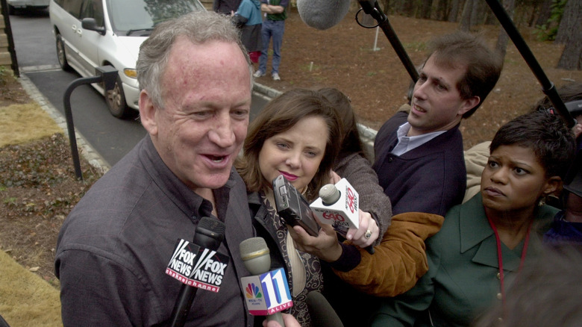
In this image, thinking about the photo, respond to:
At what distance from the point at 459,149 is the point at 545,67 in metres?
9.92

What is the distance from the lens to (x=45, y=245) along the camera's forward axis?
3.95 m

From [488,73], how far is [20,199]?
4.43 metres

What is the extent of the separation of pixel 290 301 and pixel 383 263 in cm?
59

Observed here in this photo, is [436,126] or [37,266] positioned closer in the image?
[436,126]

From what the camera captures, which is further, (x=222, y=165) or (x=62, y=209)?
(x=62, y=209)

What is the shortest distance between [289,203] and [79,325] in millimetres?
750

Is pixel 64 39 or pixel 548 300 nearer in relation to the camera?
pixel 548 300

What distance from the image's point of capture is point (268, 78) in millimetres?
9852

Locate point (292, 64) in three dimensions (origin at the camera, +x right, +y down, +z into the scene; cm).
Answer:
(3, -248, 1105)

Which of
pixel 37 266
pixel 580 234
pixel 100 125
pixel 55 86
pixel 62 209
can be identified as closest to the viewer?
pixel 580 234

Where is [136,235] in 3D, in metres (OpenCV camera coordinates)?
(-0.48, 0.22, 1.38)

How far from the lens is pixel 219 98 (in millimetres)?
1478

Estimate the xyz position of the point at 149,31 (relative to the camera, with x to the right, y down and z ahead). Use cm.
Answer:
(-232, -216, 725)

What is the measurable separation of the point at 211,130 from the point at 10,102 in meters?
7.40

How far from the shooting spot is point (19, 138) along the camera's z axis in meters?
5.93

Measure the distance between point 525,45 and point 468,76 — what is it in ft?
2.31

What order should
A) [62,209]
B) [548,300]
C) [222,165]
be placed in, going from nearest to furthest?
1. [548,300]
2. [222,165]
3. [62,209]

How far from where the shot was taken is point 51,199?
450cm

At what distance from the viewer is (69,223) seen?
137 centimetres

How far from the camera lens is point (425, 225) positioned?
210 centimetres

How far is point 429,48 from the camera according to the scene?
8.59 feet

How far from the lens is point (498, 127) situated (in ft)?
23.8
